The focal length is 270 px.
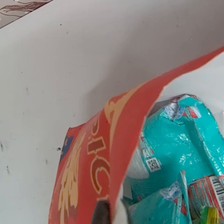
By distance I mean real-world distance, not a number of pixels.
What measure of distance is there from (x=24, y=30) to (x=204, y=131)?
406mm

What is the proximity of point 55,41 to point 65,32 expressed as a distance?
0.02 m

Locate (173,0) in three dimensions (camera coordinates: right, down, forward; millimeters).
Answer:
(103, -174, 425)

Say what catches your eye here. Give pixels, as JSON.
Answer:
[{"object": "crumpled teal pack", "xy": [181, 153]}]

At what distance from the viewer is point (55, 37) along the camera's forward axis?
1.543ft

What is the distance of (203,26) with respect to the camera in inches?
15.78

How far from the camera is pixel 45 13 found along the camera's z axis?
490 mm

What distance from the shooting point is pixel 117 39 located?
435mm

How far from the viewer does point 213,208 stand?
21.9 centimetres

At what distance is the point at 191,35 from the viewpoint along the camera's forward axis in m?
0.40

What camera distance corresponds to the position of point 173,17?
1.371 feet

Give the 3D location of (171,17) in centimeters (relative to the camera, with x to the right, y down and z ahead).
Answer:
(9.6, -14.3, 41.8)

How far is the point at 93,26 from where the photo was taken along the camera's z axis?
17.90 inches
